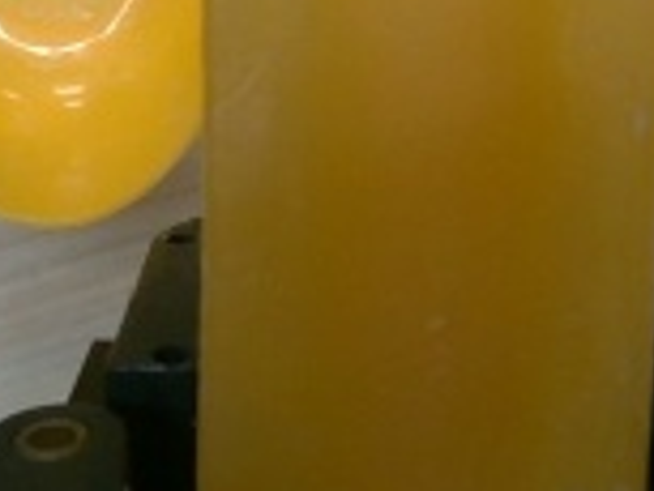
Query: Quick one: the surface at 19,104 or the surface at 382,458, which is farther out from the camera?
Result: the surface at 19,104
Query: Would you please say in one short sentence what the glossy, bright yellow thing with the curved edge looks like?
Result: It looks like part of a smooth, rounded dish or similar object.
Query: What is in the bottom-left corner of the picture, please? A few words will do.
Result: Dark mechanical part with a round hole
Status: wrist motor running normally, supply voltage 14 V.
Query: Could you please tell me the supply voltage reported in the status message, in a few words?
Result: 14 V
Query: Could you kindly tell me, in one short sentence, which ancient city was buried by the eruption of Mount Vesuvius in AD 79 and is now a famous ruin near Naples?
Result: Pompeii was buried by that eruption.
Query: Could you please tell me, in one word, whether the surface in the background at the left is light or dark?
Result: Light
